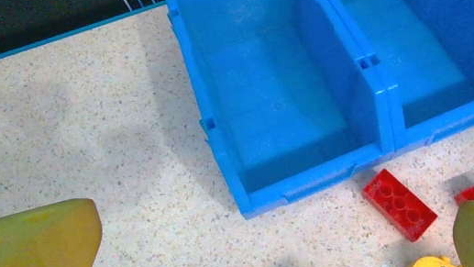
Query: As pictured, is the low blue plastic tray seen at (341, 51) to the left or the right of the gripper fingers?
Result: right
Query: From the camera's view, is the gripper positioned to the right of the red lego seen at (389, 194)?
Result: No.
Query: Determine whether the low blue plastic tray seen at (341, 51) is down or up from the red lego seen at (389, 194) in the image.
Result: up
